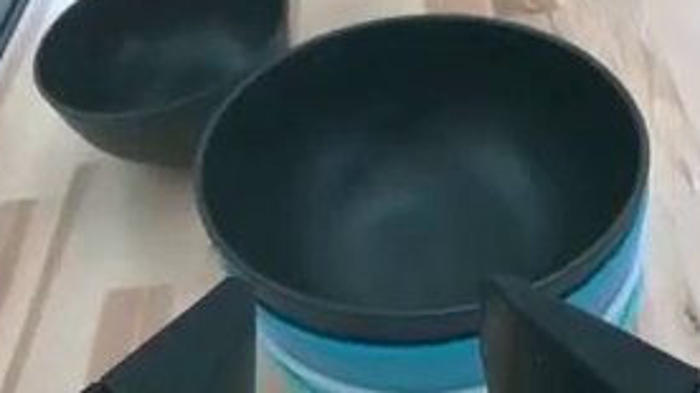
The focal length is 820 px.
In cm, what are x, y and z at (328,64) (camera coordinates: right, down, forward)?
(-0.9, -5.4, 33.4)

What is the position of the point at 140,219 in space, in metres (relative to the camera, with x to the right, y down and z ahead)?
(-0.119, 0.013, 0.461)

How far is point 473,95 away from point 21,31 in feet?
1.412

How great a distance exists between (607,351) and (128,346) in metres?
0.351

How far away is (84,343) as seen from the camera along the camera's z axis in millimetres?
408

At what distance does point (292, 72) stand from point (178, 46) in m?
0.209

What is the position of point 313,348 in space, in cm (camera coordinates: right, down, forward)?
(-1.2, 4.6, 25.3)

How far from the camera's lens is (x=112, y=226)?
1.510 ft

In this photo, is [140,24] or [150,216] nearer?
[150,216]

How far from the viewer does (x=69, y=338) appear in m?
0.412

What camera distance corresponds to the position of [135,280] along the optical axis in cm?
43.1

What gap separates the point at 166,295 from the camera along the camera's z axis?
0.421 meters

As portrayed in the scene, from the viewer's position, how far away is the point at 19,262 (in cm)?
45.4

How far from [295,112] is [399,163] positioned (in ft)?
0.161

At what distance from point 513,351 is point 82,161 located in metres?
0.450

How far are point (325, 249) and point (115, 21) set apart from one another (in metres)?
0.255

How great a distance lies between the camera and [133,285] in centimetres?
42.8

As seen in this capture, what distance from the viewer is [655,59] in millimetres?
477

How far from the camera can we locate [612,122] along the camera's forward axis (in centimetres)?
28.4
